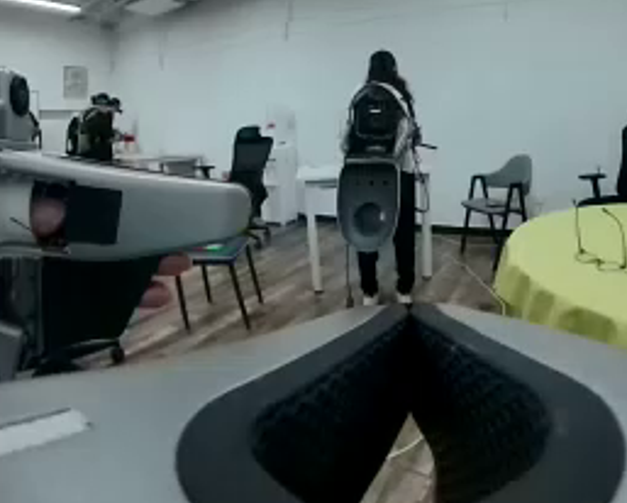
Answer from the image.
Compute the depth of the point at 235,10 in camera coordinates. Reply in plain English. The camera is separated from the point at 235,10 by 4.19 m.
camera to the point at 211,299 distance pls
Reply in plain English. Along the camera's viewing axis, the point at 211,299 is 2.56 m out.
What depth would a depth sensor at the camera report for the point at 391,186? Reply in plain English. The distance between the lens and the point at 391,186 is 1.84 m.
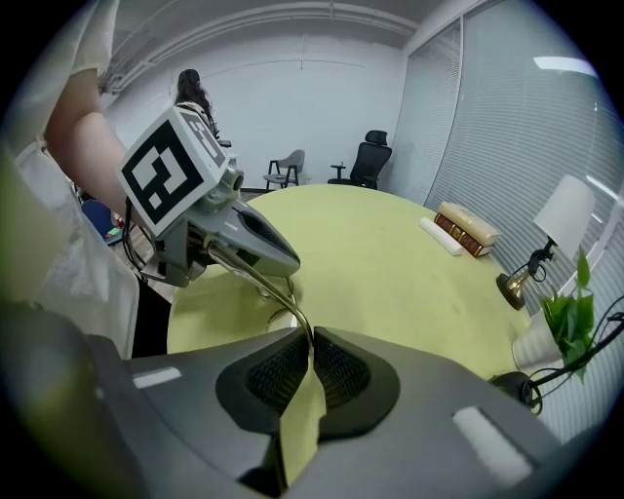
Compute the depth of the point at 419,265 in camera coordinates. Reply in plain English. The camera is separated from the point at 419,265 by 0.28 m.
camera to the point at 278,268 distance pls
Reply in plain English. Along the camera's viewing axis, the point at 278,268 is 0.16 m out.
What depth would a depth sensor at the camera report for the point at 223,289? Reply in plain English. The distance between the lens and the point at 223,289 is 0.20 m.
